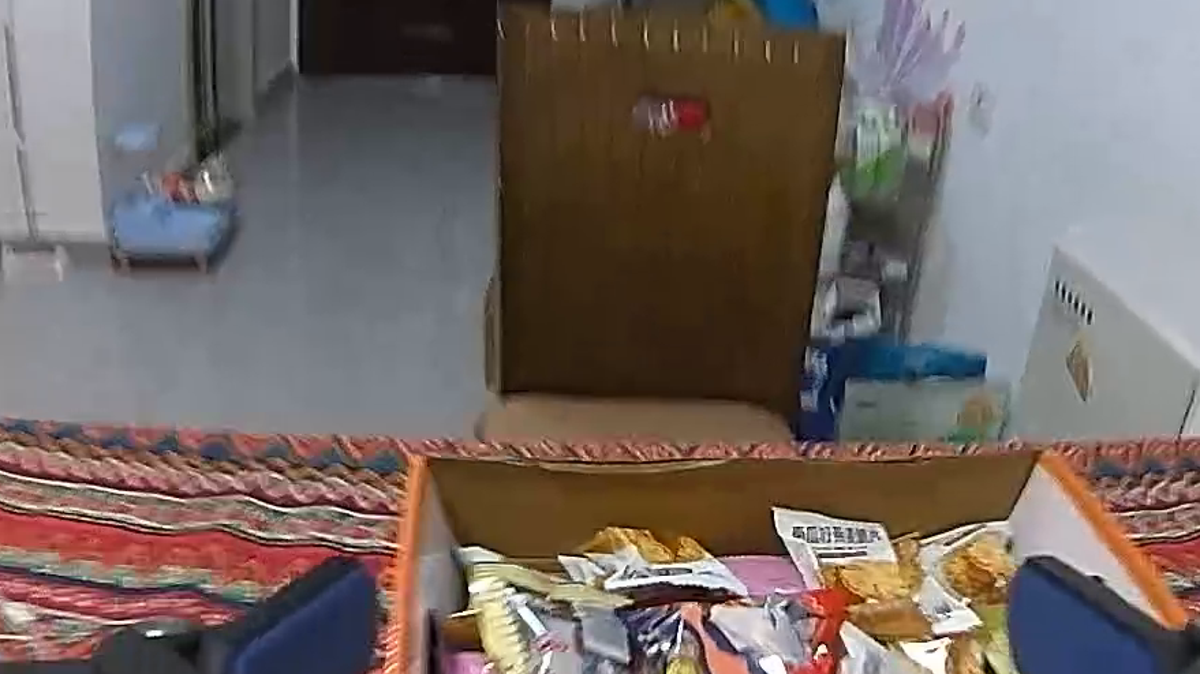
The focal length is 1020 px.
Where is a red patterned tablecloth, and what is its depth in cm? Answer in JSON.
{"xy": [19, 500], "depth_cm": 48.1}
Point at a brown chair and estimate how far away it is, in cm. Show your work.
Pixel: (662, 225)
Opposite edges: (649, 399), (674, 10)
Span in pixels = √((674 − 649)² + (399 − 10)²) = 390 px
Physical span ≈ 45.4 cm
Distance from the camera = focal length × physical span / span in pixels = 1020 × 45.4 / 390 = 118.7 cm
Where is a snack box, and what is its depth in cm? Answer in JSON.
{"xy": [429, 540], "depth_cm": 42.7}
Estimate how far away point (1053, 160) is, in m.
1.60
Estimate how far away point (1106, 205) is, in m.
1.44
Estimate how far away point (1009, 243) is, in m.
1.75
